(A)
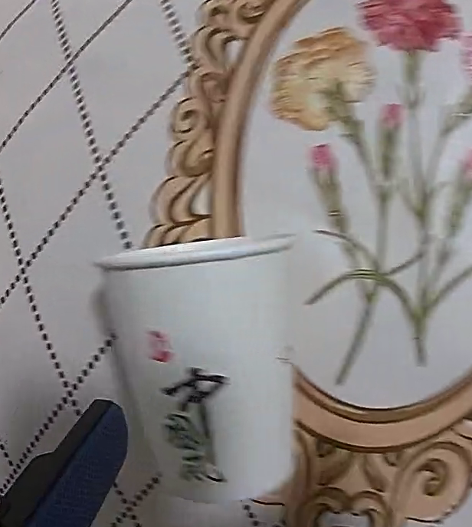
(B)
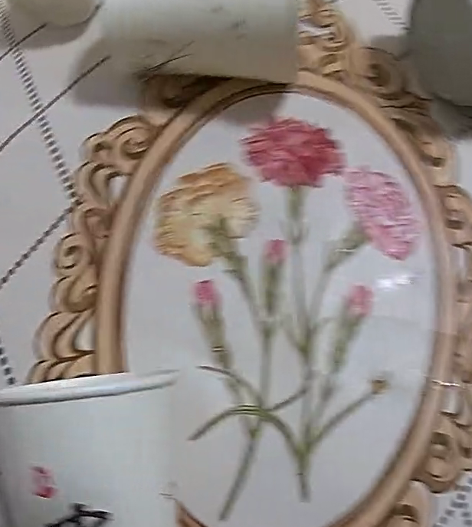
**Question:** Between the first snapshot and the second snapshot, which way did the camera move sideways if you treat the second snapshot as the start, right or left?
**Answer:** Left.

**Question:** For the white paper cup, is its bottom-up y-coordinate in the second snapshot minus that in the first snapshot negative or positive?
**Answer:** Negative.

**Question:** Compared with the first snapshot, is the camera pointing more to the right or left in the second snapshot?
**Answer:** Right.

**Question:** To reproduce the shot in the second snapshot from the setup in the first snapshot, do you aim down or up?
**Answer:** Up.

